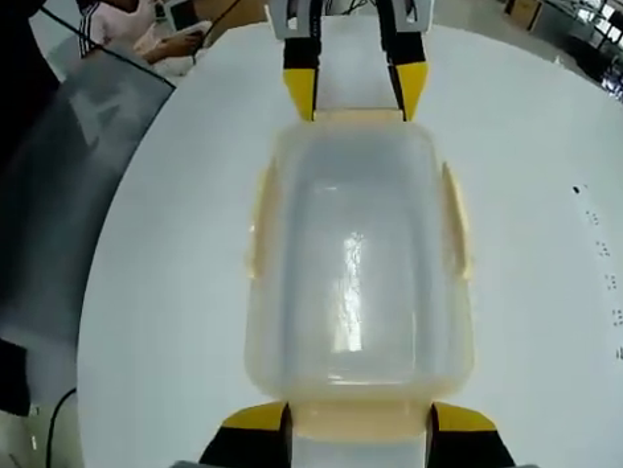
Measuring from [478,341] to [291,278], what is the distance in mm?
149

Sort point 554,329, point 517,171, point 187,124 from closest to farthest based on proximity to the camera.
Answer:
point 554,329 → point 517,171 → point 187,124

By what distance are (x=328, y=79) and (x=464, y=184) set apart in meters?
0.23

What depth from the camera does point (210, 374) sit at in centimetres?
18.6

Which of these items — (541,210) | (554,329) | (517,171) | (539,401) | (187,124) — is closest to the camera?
(539,401)

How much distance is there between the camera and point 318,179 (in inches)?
8.44

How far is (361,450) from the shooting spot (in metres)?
0.15

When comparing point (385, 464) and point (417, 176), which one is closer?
point (385, 464)

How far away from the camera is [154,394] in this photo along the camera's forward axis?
0.18 metres

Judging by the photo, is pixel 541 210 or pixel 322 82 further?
pixel 322 82

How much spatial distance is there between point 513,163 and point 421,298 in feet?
0.74

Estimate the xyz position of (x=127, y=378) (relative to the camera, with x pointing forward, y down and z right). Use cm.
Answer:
(18.8, 12.0, -17.5)

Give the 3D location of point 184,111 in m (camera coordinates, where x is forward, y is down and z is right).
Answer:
(0.353, -0.183, -0.190)

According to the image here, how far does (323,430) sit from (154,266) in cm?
21.6

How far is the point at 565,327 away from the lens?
0.16 m

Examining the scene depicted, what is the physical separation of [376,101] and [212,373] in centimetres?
33.5

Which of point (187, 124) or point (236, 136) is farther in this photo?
point (187, 124)

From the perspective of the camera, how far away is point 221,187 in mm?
269

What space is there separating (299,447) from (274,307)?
0.341 feet

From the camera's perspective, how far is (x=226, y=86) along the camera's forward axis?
1.210 feet

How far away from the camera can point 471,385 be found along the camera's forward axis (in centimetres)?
15.9

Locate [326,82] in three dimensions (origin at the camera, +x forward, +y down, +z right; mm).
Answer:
(342, -208, 12)

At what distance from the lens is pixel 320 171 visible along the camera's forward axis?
217 mm
